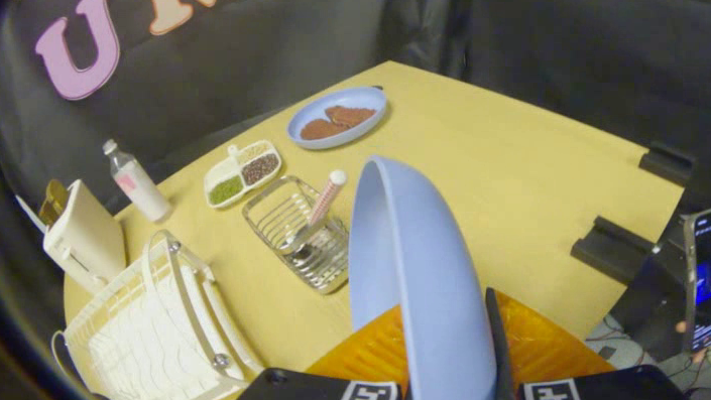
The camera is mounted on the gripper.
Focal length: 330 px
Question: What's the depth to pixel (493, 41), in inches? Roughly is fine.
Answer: 36 inches

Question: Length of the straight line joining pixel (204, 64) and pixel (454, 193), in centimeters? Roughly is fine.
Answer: 79 centimeters

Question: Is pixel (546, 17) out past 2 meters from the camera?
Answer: no

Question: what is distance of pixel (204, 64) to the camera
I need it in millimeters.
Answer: 790 millimeters

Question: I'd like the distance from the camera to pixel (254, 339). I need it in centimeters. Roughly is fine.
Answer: 39 centimeters

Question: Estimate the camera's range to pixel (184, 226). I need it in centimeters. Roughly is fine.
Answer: 59 centimeters

